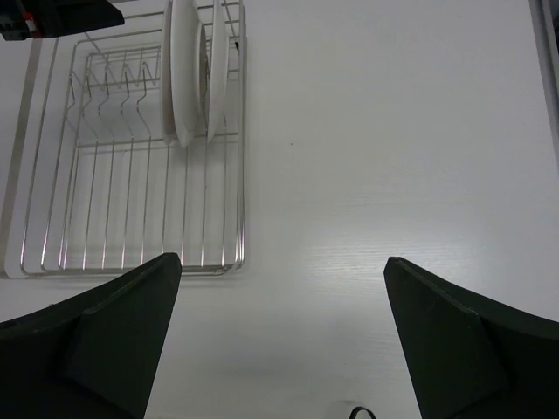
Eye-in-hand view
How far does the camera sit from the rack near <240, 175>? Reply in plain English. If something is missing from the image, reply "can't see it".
The rack near <240, 175> is at a depth of 0.508 m.

